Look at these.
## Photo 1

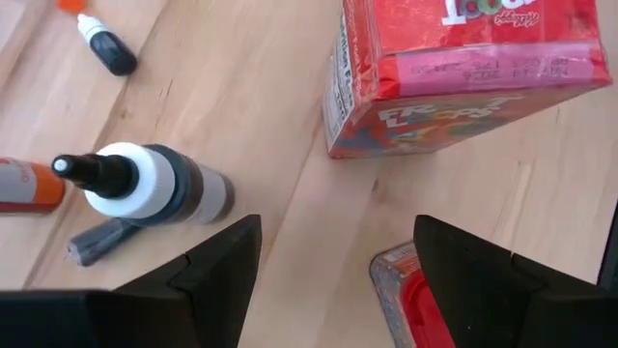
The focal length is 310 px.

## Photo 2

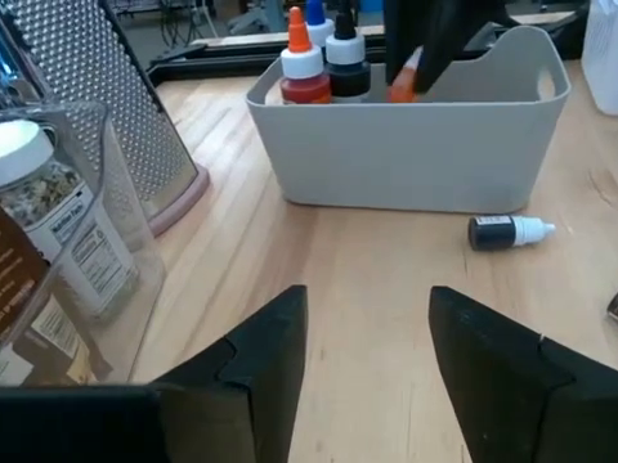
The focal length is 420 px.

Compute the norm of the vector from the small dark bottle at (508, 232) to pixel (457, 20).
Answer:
129 millimetres
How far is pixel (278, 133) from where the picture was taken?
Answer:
265 millimetres
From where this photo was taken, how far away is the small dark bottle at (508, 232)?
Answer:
233 millimetres
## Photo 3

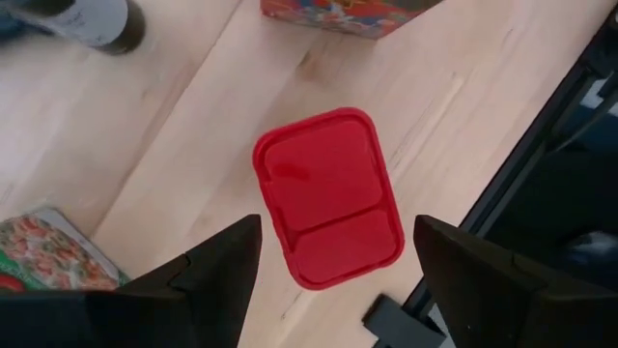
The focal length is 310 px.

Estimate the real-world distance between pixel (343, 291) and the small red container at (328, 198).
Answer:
124 millimetres
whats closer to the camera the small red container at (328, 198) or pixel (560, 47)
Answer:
the small red container at (328, 198)
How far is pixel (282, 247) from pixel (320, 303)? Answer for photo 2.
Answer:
57 millimetres
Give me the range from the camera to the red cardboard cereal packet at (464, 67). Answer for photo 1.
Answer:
85 millimetres
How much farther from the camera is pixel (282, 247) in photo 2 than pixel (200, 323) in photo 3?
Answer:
213 millimetres
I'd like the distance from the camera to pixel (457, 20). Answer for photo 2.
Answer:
242 millimetres
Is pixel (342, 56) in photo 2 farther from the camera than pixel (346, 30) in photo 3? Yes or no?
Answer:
yes
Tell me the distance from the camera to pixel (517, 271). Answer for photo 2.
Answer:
229 millimetres
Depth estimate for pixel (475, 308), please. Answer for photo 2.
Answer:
86 millimetres
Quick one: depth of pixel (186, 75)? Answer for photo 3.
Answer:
182 millimetres
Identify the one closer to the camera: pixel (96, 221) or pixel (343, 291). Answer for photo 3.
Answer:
pixel (96, 221)
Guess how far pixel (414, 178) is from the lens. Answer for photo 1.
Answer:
205 millimetres
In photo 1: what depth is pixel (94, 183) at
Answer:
97 millimetres
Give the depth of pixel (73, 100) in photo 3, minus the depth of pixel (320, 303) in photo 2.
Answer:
-57 millimetres
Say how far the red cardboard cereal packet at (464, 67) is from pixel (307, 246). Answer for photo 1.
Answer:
145 millimetres
